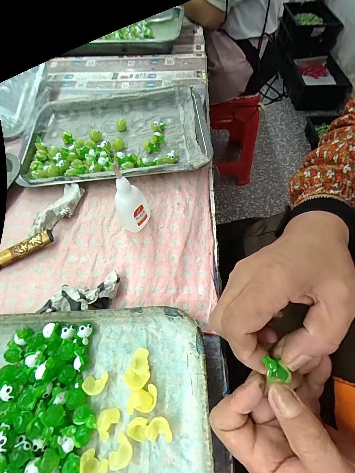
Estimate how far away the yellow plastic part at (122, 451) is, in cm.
19.4
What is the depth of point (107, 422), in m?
0.20
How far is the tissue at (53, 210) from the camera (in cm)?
32.3
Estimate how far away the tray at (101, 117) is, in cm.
38.9
